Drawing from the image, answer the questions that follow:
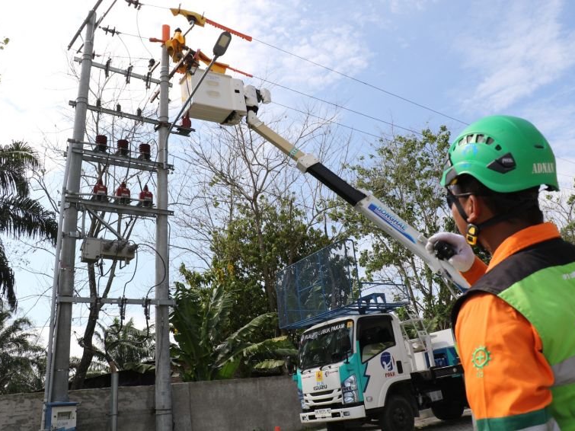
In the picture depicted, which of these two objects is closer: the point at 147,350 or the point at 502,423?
the point at 502,423

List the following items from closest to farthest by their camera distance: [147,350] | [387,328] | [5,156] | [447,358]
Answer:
[387,328], [447,358], [5,156], [147,350]

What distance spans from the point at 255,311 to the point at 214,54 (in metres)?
14.2

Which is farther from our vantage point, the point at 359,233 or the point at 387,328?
the point at 359,233

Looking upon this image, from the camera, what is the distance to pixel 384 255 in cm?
2304

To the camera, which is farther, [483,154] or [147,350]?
[147,350]

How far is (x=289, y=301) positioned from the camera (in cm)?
1331

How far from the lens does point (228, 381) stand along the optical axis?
12.4 meters

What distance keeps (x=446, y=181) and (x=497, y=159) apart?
184mm

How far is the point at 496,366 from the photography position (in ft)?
4.01

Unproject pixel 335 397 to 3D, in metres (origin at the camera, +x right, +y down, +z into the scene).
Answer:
(0.95, 3.61, 10.21)

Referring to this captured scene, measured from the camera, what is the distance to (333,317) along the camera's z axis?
11.7 meters

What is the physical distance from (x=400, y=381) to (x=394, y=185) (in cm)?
1355

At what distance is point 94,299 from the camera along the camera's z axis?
9431 millimetres

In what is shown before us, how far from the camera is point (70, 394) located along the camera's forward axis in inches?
385

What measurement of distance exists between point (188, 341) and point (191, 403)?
2157 millimetres

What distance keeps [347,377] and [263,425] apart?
3.61m

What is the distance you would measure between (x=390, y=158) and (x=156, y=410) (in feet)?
54.5

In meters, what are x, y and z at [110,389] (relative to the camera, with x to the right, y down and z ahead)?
(-3.42, 3.37, 10.06)

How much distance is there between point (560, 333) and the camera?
1253 mm

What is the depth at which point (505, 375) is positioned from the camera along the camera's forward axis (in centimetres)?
121

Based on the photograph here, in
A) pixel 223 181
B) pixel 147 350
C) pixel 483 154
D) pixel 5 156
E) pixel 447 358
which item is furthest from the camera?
pixel 147 350

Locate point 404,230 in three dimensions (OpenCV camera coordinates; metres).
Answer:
(2.08, 0.27, 9.21)
